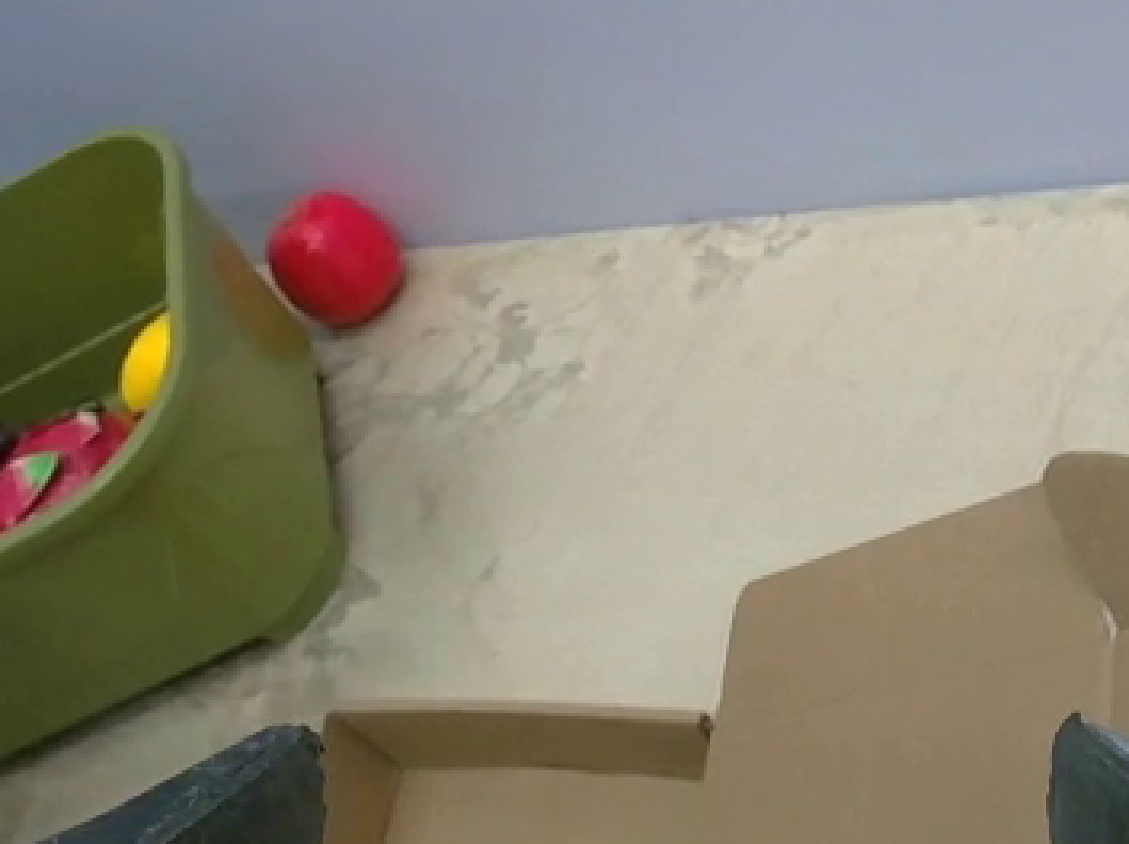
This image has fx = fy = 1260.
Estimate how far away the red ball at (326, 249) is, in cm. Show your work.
Physical size ≈ 7.4 cm
Endpoints: (289, 212), (382, 305)
Size in pixels = √((382 - 289)² + (305 - 212)²) = 132 px
Distance from the camera = focal length × physical size / size in pixels = 1260 × 7.4 / 132 = 70.6 cm
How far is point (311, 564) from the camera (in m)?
0.662
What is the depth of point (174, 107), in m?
0.756
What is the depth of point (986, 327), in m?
0.617
